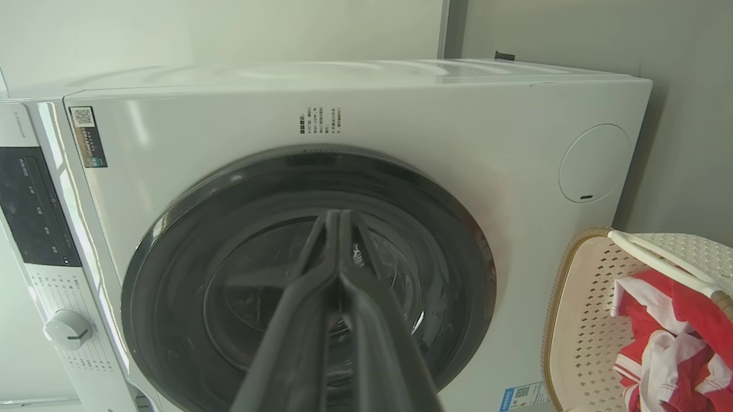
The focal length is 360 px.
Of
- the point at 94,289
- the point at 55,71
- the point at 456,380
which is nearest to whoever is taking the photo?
the point at 94,289

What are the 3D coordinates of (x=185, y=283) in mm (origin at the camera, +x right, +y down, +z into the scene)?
(-224, 96, 440)

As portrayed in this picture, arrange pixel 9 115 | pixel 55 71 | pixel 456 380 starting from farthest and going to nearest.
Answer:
pixel 55 71 > pixel 456 380 > pixel 9 115

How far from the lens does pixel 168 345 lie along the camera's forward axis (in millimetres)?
460

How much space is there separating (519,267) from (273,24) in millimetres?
801

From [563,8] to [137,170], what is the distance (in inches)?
28.01

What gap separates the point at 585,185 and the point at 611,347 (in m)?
0.23

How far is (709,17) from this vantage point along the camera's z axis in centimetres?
40.5

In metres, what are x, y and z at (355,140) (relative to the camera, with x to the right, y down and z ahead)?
(-0.013, -0.073, 0.412)

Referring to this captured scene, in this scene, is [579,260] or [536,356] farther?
[536,356]

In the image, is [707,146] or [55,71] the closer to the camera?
[707,146]

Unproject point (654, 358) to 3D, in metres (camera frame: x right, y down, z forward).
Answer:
(0.319, 0.169, 0.397)

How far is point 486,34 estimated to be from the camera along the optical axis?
2.962ft

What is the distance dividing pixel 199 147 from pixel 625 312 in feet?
1.89

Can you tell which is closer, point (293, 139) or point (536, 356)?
point (293, 139)

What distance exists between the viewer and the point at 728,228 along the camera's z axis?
1.313ft

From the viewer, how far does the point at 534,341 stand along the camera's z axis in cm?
60.1

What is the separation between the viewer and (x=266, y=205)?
1.364 feet

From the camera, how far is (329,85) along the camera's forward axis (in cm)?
39.7

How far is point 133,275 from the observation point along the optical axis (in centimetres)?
40.7

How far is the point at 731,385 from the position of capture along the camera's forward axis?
0.34m

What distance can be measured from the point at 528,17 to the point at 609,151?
1.304 feet

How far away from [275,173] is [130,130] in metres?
0.16
